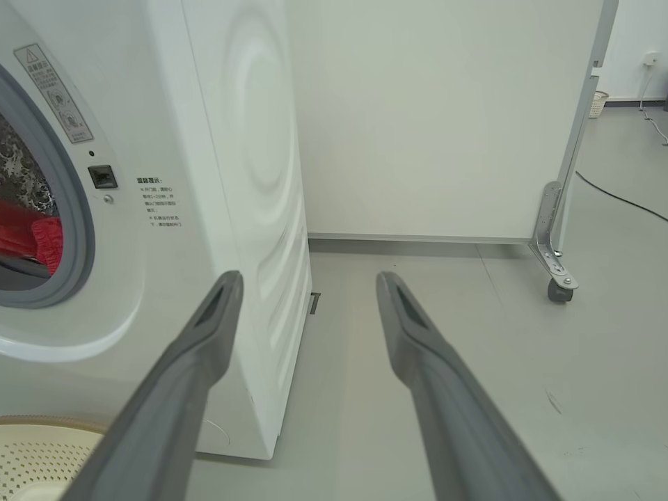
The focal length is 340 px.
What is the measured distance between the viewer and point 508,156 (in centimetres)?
83.6

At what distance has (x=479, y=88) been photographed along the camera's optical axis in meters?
0.774

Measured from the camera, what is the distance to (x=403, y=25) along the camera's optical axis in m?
0.727

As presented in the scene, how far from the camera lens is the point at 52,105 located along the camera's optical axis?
260 millimetres

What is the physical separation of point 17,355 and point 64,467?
192mm

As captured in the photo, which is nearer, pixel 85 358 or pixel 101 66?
pixel 101 66

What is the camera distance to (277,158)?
55.0cm

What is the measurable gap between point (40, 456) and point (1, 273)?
0.927ft

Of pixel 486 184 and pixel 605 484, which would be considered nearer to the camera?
pixel 605 484

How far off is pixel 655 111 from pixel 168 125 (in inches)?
135.20

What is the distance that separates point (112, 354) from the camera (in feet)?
1.237

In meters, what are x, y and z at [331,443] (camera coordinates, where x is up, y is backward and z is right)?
(-0.317, -0.538, -0.005)

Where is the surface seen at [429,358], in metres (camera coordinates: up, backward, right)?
(-0.025, -0.079, 0.022)

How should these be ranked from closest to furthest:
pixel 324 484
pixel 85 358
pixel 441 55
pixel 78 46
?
pixel 78 46 < pixel 85 358 < pixel 324 484 < pixel 441 55

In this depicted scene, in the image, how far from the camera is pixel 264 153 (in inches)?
18.36

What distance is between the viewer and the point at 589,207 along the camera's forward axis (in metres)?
1.297

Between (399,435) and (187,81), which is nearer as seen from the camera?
(187,81)

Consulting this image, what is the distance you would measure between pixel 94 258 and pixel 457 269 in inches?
33.97

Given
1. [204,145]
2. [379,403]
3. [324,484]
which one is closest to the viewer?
[204,145]

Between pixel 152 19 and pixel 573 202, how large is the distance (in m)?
1.475

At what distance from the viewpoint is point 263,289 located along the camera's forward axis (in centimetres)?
45.1

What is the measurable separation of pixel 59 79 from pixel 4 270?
32.9 cm

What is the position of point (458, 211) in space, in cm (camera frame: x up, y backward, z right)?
(9.7, -91.6, 31.0)
